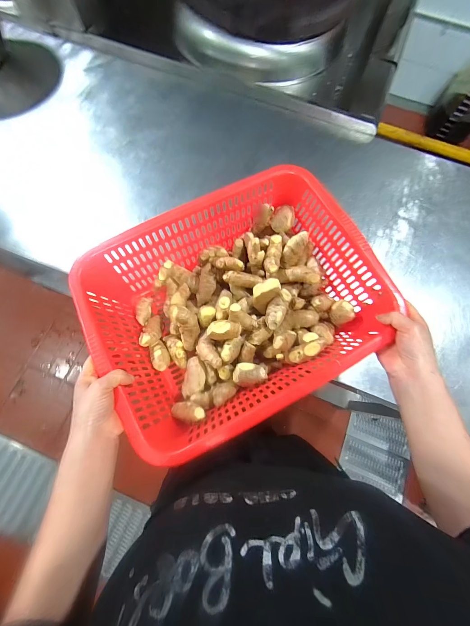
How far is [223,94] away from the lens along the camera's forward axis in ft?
2.178

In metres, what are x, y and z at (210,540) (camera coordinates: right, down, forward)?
(-0.020, 0.185, 0.212)

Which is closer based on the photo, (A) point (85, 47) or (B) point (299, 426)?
(A) point (85, 47)

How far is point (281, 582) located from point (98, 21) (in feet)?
3.889

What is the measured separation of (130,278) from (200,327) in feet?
0.517

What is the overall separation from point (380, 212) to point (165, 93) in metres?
0.614

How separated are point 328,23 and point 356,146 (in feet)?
1.156

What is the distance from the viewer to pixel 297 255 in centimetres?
46.7

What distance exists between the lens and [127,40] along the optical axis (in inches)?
31.09

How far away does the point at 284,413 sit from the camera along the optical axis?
1.246m

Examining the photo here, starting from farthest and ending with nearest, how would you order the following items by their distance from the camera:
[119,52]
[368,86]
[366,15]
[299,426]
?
[299,426] > [366,15] > [119,52] > [368,86]

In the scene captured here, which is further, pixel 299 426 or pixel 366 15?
pixel 299 426

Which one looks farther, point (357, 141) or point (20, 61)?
point (20, 61)

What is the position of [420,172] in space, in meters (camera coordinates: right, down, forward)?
(0.432, -0.328, 0.609)

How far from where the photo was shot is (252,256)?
461 mm

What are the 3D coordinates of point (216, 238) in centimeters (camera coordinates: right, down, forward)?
(-3.6, -14.1, 49.7)

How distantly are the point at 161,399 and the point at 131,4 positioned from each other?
1098 millimetres

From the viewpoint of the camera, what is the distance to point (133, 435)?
33.2 centimetres

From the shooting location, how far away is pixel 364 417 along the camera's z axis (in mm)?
1225

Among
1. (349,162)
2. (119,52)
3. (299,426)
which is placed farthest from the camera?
(299,426)

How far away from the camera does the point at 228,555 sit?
203 mm

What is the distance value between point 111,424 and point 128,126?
27.18 inches

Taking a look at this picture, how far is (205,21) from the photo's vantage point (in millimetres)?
706
